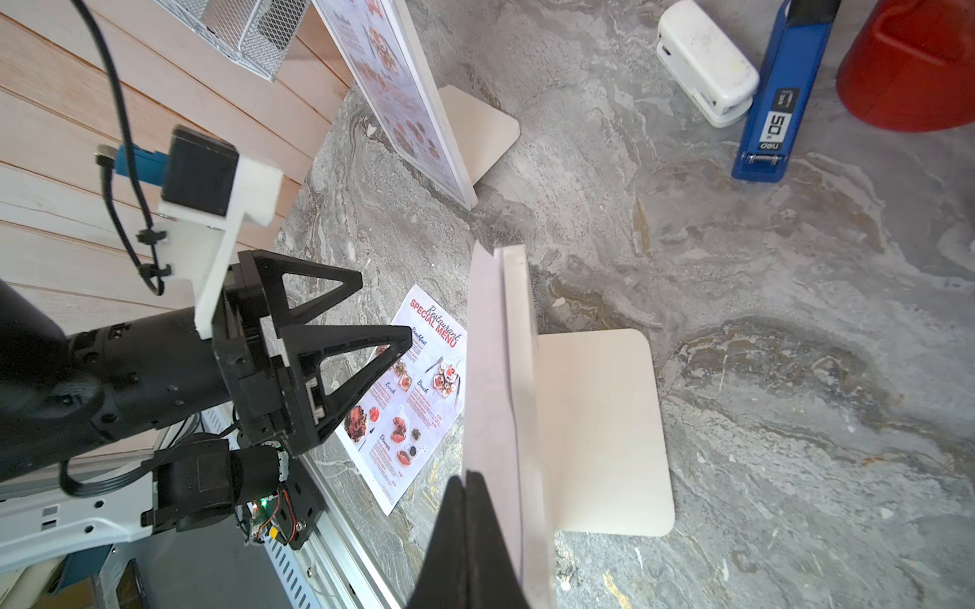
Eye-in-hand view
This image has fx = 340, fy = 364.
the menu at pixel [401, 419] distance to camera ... 39.6 cm
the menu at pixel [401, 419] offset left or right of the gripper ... 8.0 cm to the left
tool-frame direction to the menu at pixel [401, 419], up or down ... down
